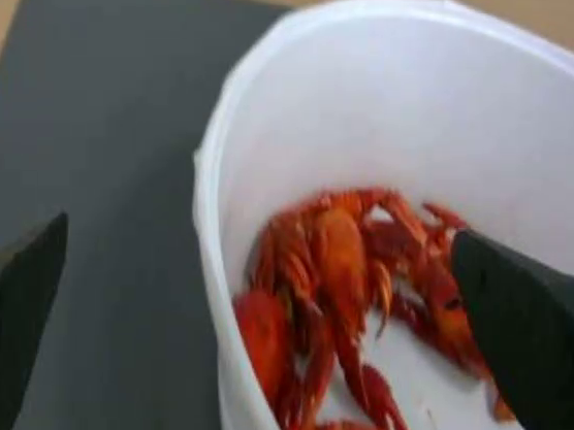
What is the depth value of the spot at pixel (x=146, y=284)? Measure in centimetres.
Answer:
Estimated at 25.7 centimetres.
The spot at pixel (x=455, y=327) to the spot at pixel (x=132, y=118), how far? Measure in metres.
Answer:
I get 0.209 metres.
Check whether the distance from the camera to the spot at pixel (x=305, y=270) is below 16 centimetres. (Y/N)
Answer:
N
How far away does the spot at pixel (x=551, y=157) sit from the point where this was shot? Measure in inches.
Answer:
About 10.7 inches.
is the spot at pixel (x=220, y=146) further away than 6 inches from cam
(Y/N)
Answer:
Y
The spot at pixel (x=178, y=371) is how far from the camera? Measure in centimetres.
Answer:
Depth: 23.7 centimetres.
